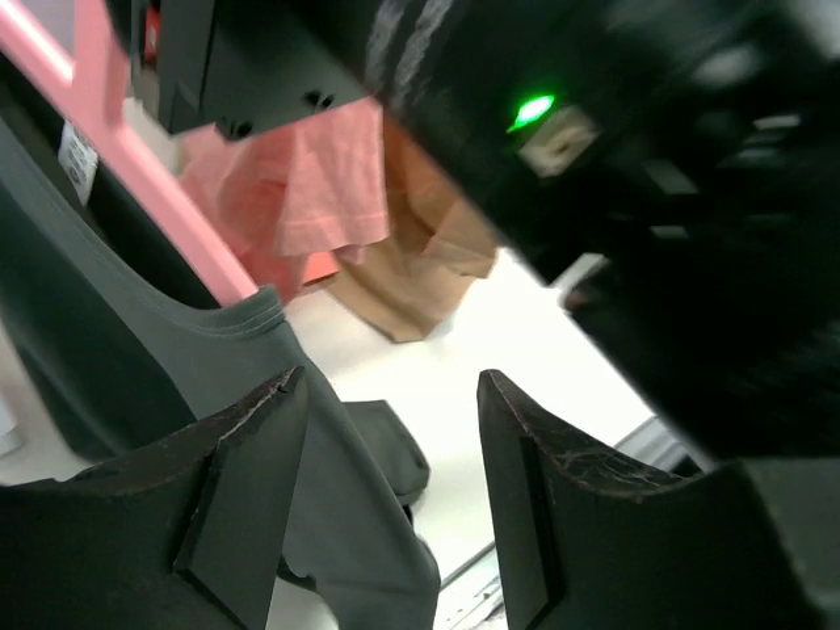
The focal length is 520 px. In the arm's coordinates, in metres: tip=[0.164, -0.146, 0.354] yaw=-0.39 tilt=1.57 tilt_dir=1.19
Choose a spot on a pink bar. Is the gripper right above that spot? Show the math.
Pink bar: pixel (85, 95)
Spot straight below the gripper: (268, 602)
Gap right in the picture ≈ -0.106 m
Gap up in the picture ≈ 0.069 m
Picture right, in the arm's axes = (cos(yaw), sin(yaw)) = (cos(-0.39), sin(-0.39)) = (0.925, -0.380)
Picture up, in the arm's axes = (-sin(yaw), cos(yaw)) = (0.380, 0.925)
Move = gap right × picture right + gap up × picture up = -0.106 × (0.925, -0.380) + 0.069 × (0.380, 0.925) = (-0.072, 0.104) m
Target = tip + move = (0.164, -0.146) + (-0.072, 0.104) = (0.092, -0.042) m
Distance to move = √((-0.072)² + 0.104²) = 0.126 m
Lined up (within 0.02 m)? 0.126 ≥ 0.02, so no
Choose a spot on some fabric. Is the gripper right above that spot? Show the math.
Fabric: pixel (313, 210)
Spot straight below the gripper: (268, 602)
Gap right in the picture ≈ -0.030 m, ignoring height (the point only appears right of the landing spot because of the viewpoint)
Gap up in the picture ≈ 0.194 m
Picture right, in the arm's axes = (cos(yaw), sin(yaw)) = (cos(-0.39), sin(-0.39)) = (0.925, -0.380)
Picture up, in the arm's axes = (-sin(yaw), cos(yaw)) = (0.380, 0.925)
Move = gap right × picture right + gap up × picture up = -0.030 × (0.925, -0.380) + 0.194 × (0.380, 0.925) = (0.046, 0.191) m
Target = tip + move = (0.164, -0.146) + (0.046, 0.191) = (0.210, 0.045) m
Distance to move = √(0.046² + 0.191²) = 0.196 m
Lined up (within 0.02 m)? 0.196 ≥ 0.02, so no
